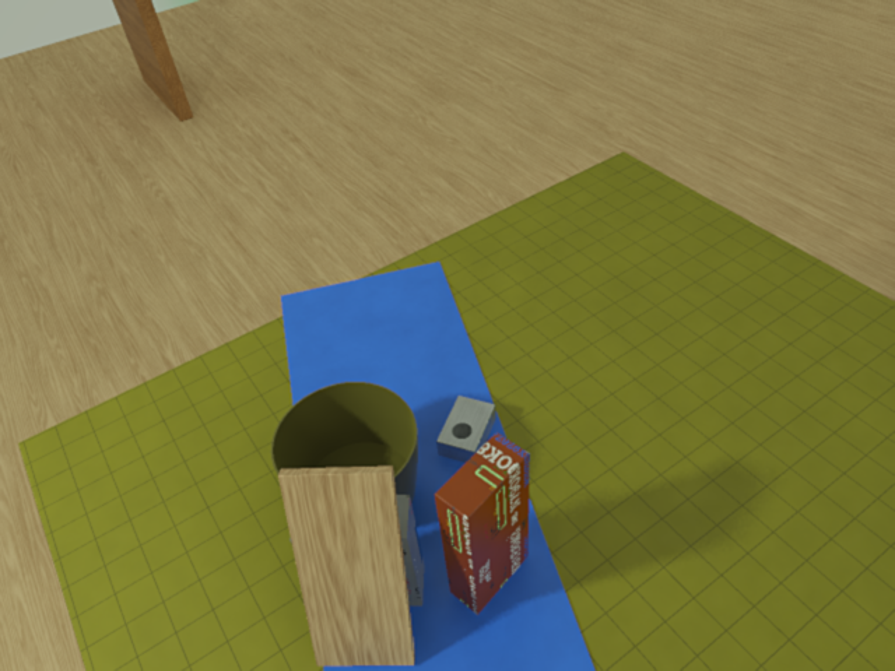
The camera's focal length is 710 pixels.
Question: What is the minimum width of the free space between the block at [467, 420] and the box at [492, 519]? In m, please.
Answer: 0.09 meters

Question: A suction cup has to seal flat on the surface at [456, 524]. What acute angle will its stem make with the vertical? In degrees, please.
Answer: 90°

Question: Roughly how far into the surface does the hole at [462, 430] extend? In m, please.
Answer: 0.02 meters

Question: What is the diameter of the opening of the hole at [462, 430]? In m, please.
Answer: 0.02 meters

